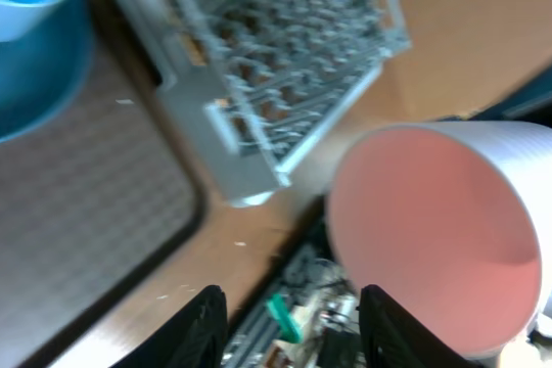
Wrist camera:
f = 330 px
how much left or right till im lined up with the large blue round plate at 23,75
Should be 21.0 cm left.
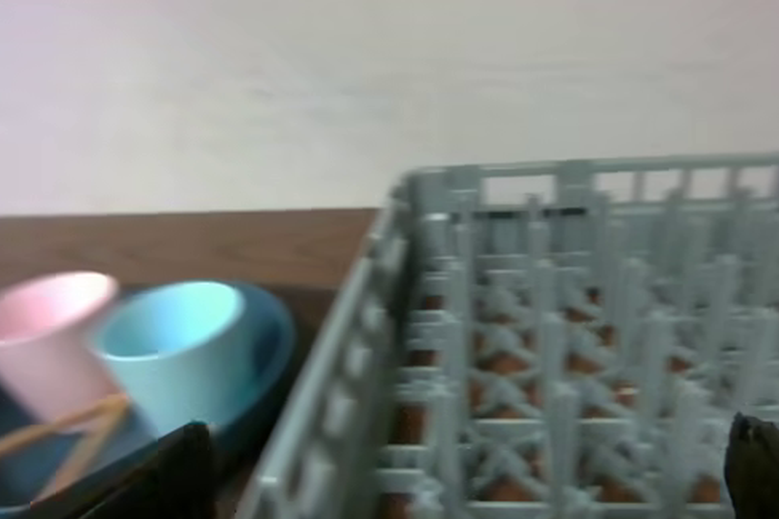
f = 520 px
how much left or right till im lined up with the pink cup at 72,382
Should be 23.0 cm left.
